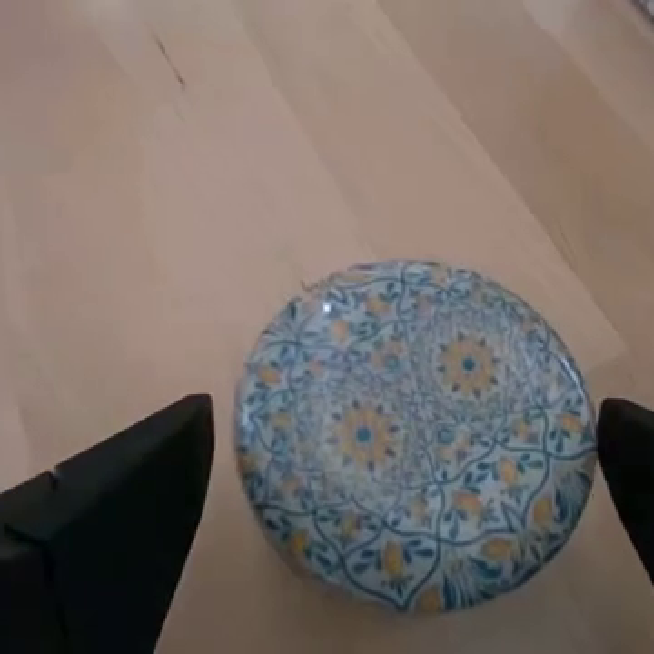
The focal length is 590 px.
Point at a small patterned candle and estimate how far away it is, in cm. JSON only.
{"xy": [411, 433], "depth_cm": 10.0}
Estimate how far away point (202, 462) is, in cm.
10.0
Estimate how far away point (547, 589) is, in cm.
12.6
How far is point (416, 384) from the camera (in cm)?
10.4
